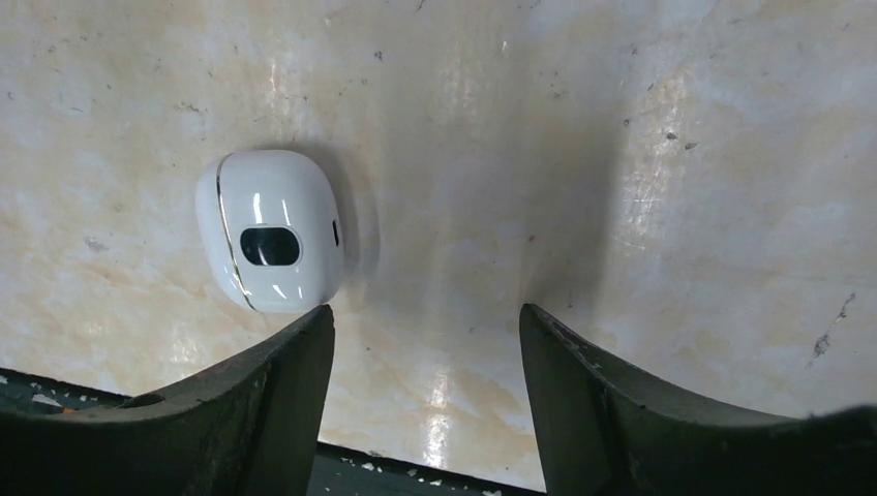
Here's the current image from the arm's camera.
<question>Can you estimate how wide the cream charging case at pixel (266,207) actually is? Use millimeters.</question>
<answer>Roughly 44 mm.</answer>
